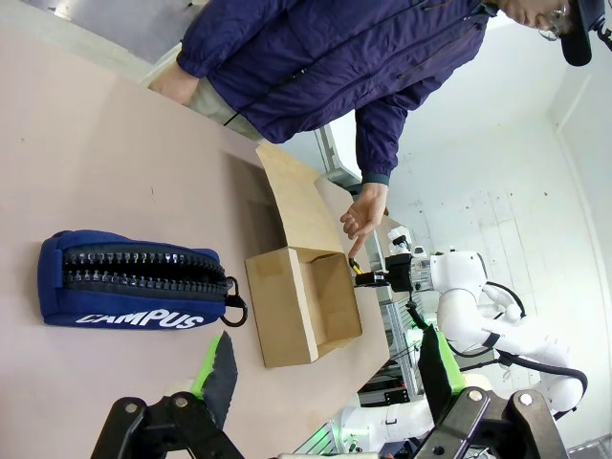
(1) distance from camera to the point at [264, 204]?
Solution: 2.2 feet
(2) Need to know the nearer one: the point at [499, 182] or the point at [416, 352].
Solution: The point at [416, 352]
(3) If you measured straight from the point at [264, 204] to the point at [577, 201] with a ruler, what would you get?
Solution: 11.2 feet
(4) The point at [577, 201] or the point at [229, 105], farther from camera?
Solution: The point at [577, 201]
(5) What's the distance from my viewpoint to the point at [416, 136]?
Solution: 9.9 feet
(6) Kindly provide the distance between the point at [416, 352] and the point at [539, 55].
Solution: 7.9 feet
